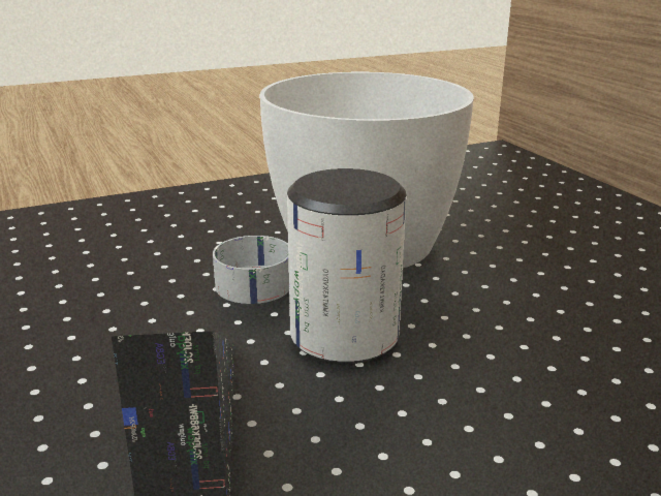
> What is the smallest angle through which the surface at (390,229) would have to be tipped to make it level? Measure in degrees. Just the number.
90
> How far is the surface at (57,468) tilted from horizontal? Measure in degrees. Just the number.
0
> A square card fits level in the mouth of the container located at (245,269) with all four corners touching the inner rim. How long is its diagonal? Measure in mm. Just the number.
58
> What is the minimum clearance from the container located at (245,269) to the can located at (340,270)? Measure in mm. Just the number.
36
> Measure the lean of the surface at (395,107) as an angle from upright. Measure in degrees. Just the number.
4
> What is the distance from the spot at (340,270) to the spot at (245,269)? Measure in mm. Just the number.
114
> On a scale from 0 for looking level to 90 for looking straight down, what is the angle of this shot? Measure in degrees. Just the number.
25
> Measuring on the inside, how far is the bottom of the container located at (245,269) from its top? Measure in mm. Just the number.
26
